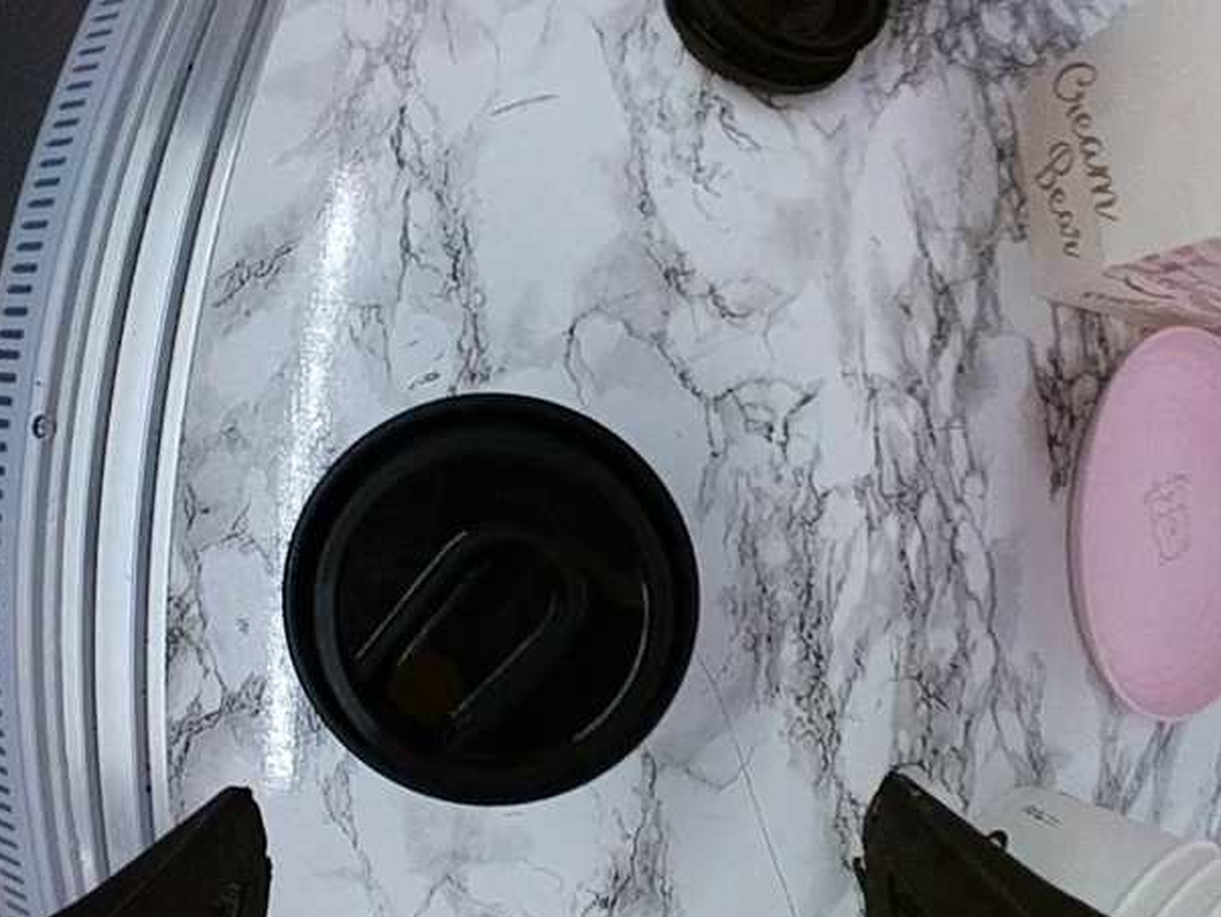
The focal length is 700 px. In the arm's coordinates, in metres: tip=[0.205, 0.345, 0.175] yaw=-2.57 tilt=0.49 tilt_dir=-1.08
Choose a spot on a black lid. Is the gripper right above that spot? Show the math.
Black lid: at (491, 579)
Spot straight below the gripper: (555, 742)
Error right in the picture ≈ -0.012 m
Error up in the picture ≈ 0.034 m
Picture right, in the arm's axes = (cos(yaw), sin(yaw)) = (cos(-2.57), sin(-2.57)) = (-0.841, -0.541)
Picture up, in the arm's axes = (-sin(yaw), cos(yaw)) = (0.541, -0.841)
Move = error right × picture right + error up × picture up = -0.012 × (-0.841, -0.541) + 0.034 × (0.541, -0.841) = (0.028, -0.022) m
Goal = tip + move = (0.205, 0.345) + (0.028, -0.022) = (0.233, 0.323) m
Distance to move = √(0.028² + (-0.022)²) = 0.036 m
Lined up (within 0.02 m)? 0.036 ≥ 0.02, so no
